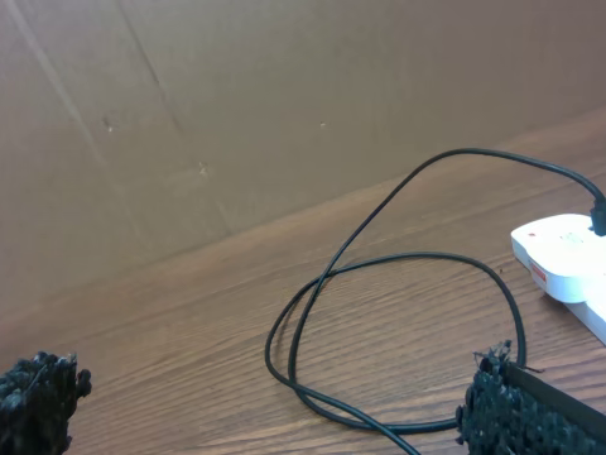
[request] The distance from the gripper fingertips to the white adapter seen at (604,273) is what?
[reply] Roughly 10.3 in.
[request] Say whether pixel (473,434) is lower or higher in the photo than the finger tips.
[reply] Lower.
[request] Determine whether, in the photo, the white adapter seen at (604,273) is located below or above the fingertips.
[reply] Above.
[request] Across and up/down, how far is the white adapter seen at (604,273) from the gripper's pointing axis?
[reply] 8.1 in right, 2.5 in down.
